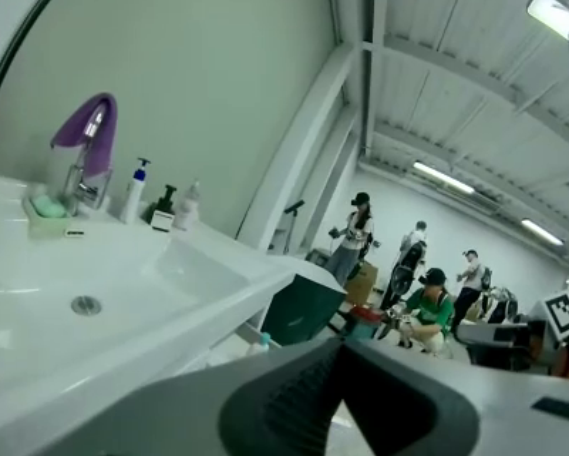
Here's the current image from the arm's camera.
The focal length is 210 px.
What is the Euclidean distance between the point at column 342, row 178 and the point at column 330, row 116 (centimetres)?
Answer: 119 cm
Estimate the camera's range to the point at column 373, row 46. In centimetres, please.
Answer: 153 cm
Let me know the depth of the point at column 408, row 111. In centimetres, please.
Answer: 240 cm
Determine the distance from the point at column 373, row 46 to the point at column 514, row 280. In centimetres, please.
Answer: 477 cm
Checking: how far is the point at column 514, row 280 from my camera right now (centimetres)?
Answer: 264 cm
